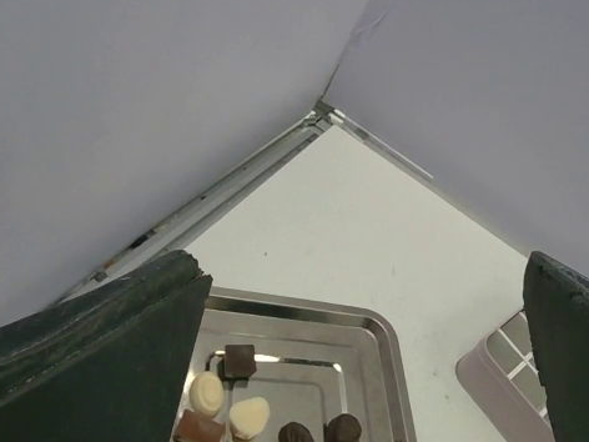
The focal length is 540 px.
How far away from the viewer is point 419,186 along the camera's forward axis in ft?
2.58

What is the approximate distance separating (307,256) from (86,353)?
0.53 meters

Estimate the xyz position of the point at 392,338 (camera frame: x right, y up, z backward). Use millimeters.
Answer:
(105, -125, -570)

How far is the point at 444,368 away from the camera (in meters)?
0.58

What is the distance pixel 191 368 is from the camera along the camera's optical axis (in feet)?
1.62

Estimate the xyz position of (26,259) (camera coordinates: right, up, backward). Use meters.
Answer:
(-0.206, -0.029, -0.457)

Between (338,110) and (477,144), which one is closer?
(477,144)

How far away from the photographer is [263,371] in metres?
0.51

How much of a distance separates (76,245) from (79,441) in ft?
1.44

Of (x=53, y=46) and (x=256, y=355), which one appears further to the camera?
(x=256, y=355)

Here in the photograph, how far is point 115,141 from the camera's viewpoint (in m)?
0.45

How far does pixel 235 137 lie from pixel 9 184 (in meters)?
0.31

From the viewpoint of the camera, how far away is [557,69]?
0.64 m

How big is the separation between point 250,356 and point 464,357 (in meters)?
0.24

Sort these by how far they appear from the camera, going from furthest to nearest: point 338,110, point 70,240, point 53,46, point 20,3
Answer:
1. point 338,110
2. point 70,240
3. point 53,46
4. point 20,3

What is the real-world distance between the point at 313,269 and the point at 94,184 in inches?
9.83

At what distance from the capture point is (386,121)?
81.8cm

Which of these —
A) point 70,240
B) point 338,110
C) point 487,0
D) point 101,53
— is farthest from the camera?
point 338,110

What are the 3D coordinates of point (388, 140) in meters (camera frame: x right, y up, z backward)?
(0.149, 0.126, -0.834)

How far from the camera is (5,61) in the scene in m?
0.31

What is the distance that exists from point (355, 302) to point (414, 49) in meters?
0.37

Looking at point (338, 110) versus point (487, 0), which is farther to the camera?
point (338, 110)

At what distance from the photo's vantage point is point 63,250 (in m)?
0.49
